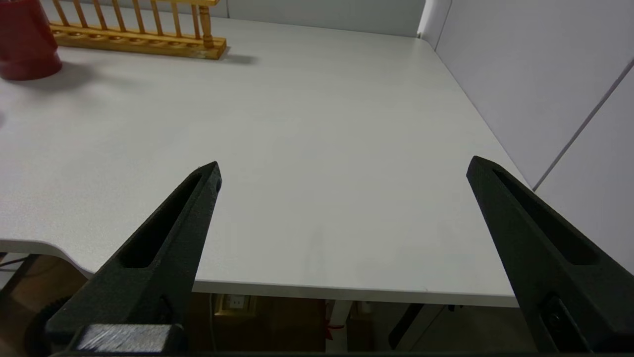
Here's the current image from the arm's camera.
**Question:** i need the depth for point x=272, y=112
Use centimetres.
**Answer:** about 40.3 cm

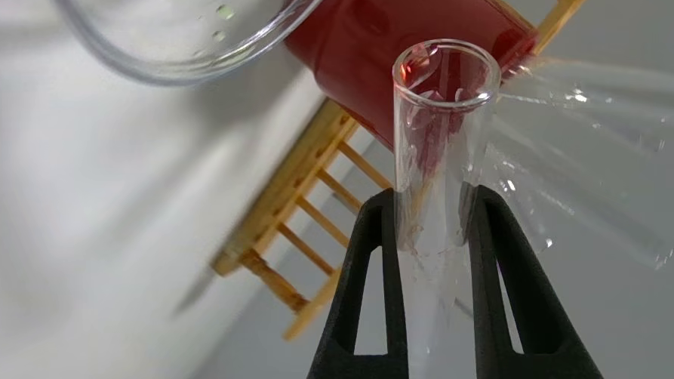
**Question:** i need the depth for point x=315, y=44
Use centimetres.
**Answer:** about 20.9 cm

